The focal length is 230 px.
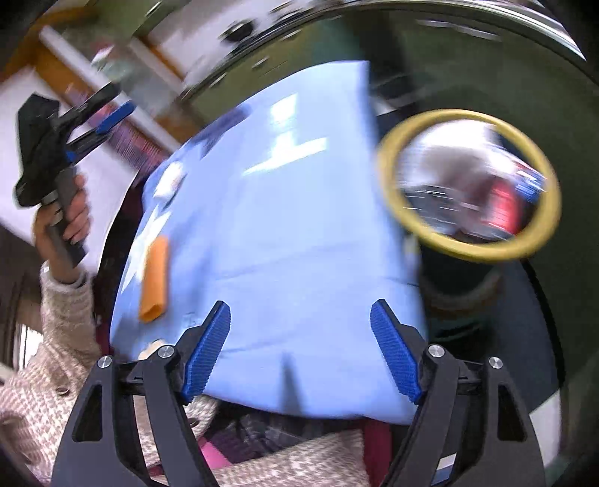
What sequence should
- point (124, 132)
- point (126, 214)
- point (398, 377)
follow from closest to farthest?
point (398, 377) → point (124, 132) → point (126, 214)

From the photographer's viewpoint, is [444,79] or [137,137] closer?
[444,79]

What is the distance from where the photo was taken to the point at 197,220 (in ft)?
1.093

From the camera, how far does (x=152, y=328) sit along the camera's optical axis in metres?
0.278

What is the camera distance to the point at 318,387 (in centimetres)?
14.0

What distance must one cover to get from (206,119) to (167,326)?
189.4 cm

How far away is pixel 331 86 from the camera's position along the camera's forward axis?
320 mm

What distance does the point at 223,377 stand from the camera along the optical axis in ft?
0.597

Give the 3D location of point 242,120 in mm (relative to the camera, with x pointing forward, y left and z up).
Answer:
(436, 117, 274)

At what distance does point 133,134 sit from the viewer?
1054 mm

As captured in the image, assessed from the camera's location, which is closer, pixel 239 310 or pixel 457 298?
pixel 239 310

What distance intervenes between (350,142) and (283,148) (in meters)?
0.101

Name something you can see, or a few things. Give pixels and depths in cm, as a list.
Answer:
- light-blue cloth-covered bench (292, 232): 21.7 cm
- orange cylinder (154, 279): 28.9 cm

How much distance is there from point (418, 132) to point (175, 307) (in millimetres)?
400

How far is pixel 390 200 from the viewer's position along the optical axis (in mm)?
193

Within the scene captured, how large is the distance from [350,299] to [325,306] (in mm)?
20

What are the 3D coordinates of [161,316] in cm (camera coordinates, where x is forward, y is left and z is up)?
(27.6, 19.0, -9.8)

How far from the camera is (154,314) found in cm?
27.3
